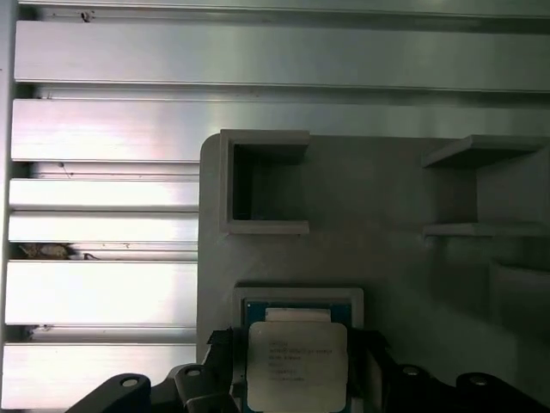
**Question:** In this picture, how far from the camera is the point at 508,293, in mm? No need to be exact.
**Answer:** 155

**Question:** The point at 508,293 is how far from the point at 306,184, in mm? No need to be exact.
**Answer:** 106

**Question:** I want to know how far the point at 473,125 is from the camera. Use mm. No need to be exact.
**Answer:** 173

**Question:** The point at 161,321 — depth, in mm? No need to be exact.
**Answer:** 166

